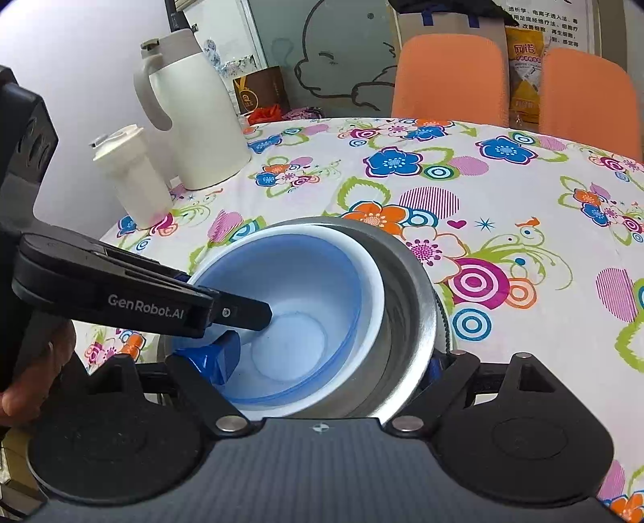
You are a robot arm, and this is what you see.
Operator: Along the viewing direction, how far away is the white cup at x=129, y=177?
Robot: 34.6 centimetres.
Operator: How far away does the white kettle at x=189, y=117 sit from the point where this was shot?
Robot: 37.4 centimetres.
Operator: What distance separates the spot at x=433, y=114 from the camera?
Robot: 80.7 centimetres.
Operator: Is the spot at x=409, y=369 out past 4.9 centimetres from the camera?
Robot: Yes.
